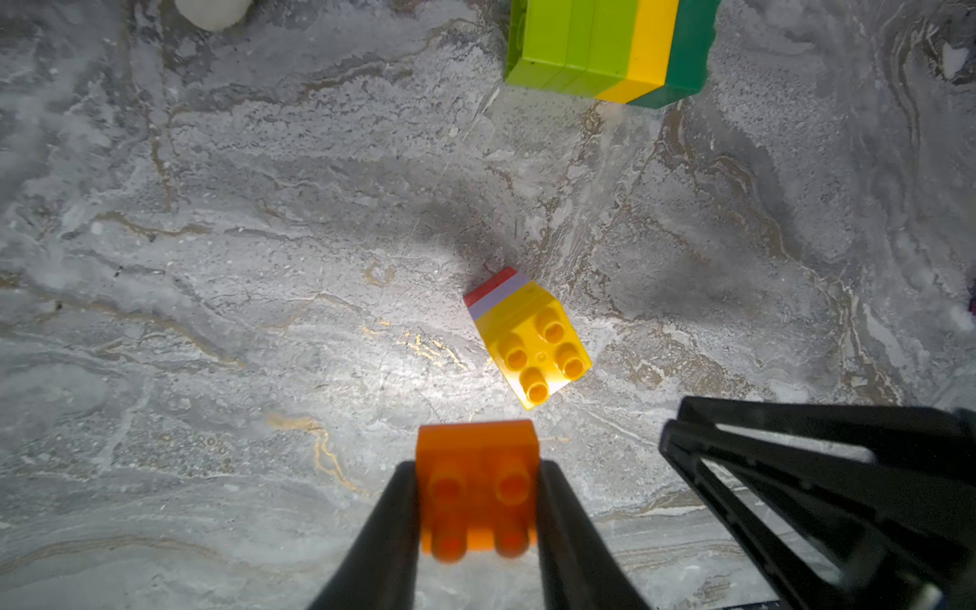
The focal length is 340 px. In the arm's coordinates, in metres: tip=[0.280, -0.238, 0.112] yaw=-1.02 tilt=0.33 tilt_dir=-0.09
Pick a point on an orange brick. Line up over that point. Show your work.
Orange brick: pixel (479, 491)
Spot straight below the gripper: (481, 482)
Gap right in the image ≈ -0.002 m
Gap up in the image ≈ 0.005 m, ignoring height (the point only appears below the landing spot because of the viewpoint)
Image right, in the arm's axes = (cos(yaw), sin(yaw)) = (cos(-1.02), sin(-1.02)) = (0.523, -0.852)
Image up, in the arm's axes = (-sin(yaw), cos(yaw)) = (0.852, 0.523)
Move = gap right × image right + gap up × image up = -0.002 × (0.523, -0.852) + 0.005 × (0.852, 0.523) = (0.003, 0.004) m
New position = tip + move = (0.280, -0.238) + (0.003, 0.004) = (0.283, -0.234) m
Distance to move = √(0.003² + 0.004²) = 0.005 m
Already lined up (within 0.02 m)? 0.005 < 0.02, so yes
